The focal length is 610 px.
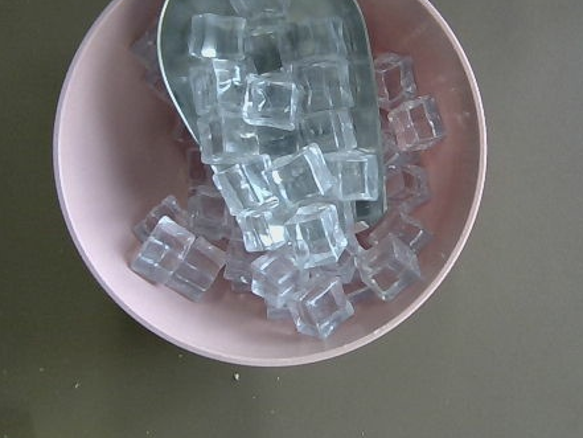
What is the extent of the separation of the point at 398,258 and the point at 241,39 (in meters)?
0.13

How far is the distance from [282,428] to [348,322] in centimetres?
11.6

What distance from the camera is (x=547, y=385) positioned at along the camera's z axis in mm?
367

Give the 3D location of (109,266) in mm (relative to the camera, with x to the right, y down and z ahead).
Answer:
(-86, 22, 298)

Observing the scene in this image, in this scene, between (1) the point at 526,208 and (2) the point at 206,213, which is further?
(1) the point at 526,208

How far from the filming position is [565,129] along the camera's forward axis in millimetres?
364

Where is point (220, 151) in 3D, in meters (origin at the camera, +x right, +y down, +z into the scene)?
(-0.034, -0.032, 0.292)

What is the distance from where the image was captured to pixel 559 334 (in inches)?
14.39

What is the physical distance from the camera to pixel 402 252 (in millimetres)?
298

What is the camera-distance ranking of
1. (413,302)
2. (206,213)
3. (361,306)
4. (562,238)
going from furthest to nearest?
(562,238)
(206,213)
(361,306)
(413,302)

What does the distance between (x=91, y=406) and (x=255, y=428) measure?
10.1cm

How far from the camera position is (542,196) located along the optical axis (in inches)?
14.39

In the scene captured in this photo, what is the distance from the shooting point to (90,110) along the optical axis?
0.999 ft

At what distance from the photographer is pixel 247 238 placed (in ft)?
0.98

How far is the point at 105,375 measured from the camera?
1.276 ft

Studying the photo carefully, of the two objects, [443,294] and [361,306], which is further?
[443,294]

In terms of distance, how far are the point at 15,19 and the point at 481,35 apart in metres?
0.29

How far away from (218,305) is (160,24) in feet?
0.47

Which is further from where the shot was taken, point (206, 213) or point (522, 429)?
point (522, 429)

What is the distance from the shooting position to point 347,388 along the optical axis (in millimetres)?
377

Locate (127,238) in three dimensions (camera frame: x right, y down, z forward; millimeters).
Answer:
(-84, 10, 324)

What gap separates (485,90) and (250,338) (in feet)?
0.67

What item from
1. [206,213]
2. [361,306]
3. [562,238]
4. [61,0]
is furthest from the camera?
[61,0]
